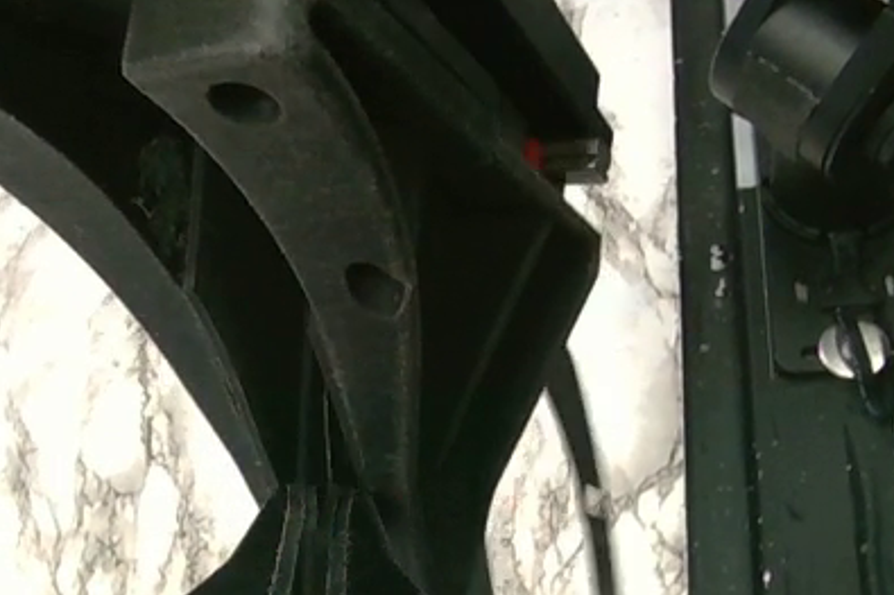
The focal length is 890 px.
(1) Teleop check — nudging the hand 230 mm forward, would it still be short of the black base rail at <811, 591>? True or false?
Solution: false
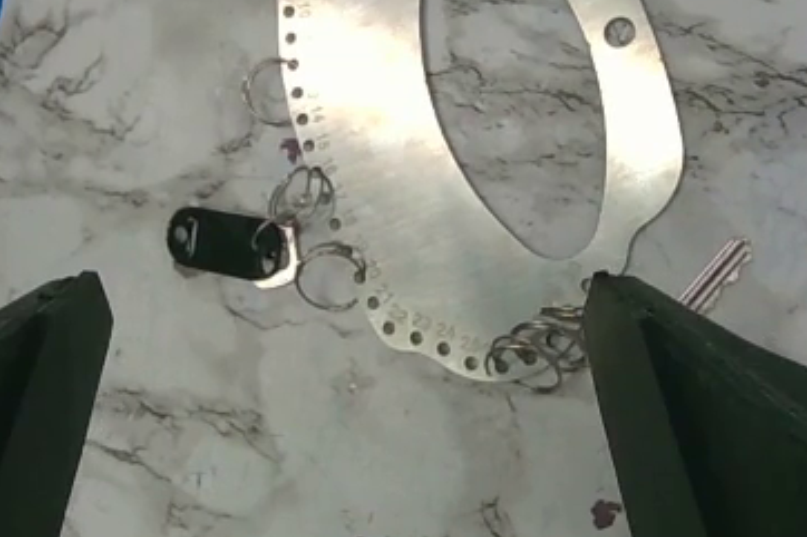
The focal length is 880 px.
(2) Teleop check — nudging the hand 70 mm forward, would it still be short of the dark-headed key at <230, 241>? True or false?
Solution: true
